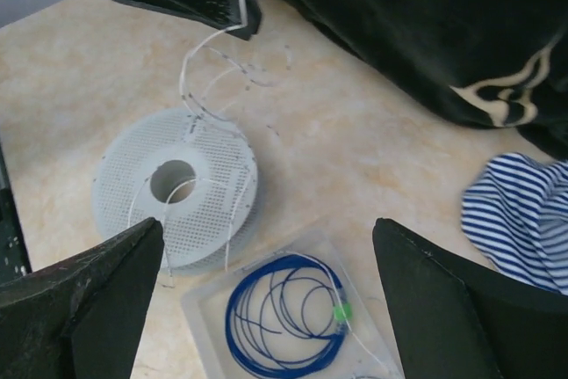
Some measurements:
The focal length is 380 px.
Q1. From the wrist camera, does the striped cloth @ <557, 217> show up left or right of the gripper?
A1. right

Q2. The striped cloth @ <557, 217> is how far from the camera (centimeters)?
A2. 40.8 centimetres

